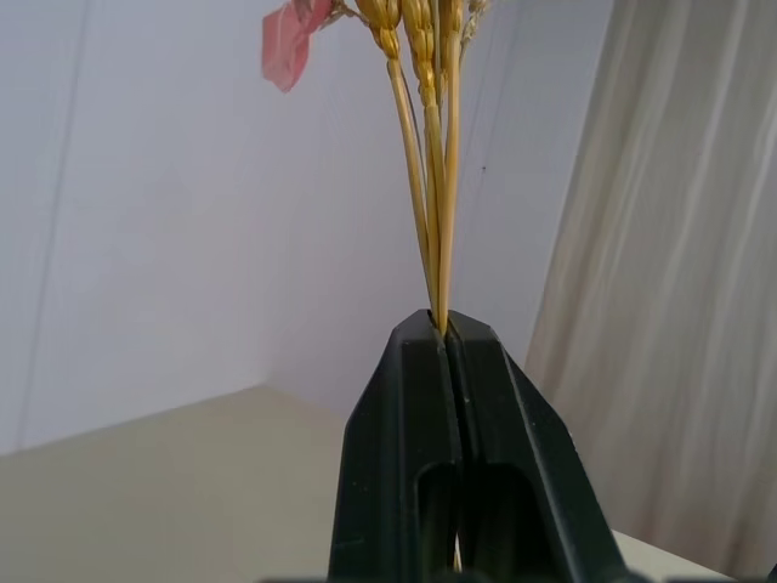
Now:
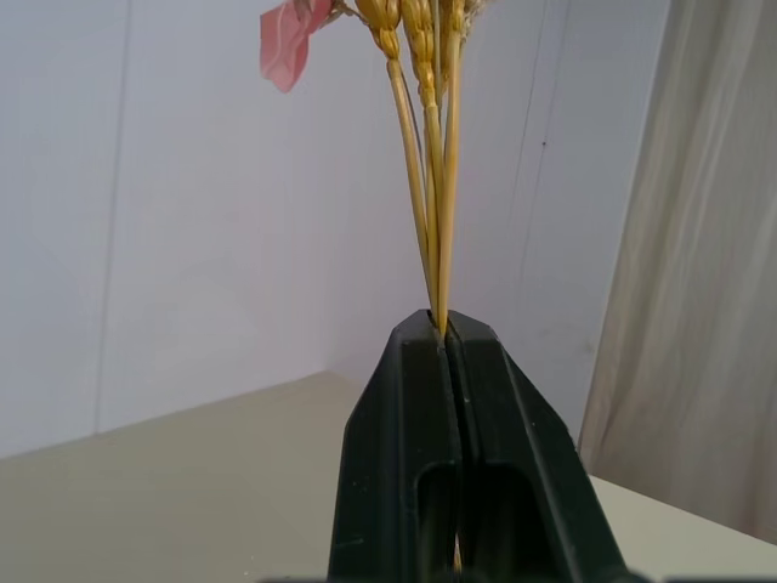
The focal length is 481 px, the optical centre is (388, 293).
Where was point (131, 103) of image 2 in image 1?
[80, 115]
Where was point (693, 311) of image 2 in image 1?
[610, 335]
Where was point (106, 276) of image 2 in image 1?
[42, 287]
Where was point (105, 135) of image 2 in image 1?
[50, 145]
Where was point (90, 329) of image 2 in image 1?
[21, 342]
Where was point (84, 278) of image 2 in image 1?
[18, 289]
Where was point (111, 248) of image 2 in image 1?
[49, 259]
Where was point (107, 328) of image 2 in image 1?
[40, 340]
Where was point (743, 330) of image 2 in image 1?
[651, 354]
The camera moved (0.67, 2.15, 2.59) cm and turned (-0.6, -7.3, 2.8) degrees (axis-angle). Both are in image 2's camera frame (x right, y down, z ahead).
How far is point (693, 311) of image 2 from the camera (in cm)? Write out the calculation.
Same point in image 1: (610, 335)
Lens distortion: small
Without the rotation = (610, 335) rotated by (0.6, 7.3, -2.8) degrees = (691, 320)
Parallax in y = 320 - 311 = 9 px, too small to triangulate
Estimated depth ≈ 115.7 cm
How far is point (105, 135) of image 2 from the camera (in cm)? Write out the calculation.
Same point in image 1: (50, 145)
Lens distortion: small
Without the rotation = (50, 145) rotated by (0.6, 7.3, -2.8) degrees = (127, 165)
Parallax in y = 165 - 135 = 30 px
Pixels from centre = 165 - 293 = -128 px
Depth = (focal length × move down - pixels from centre × move ahead) / parallax = (481 × 2.15 - (-128) × 2.59) / 30 = (1034.15 - (-331.52)) / 30 = 1365.67 / 30 = 45.5 cm
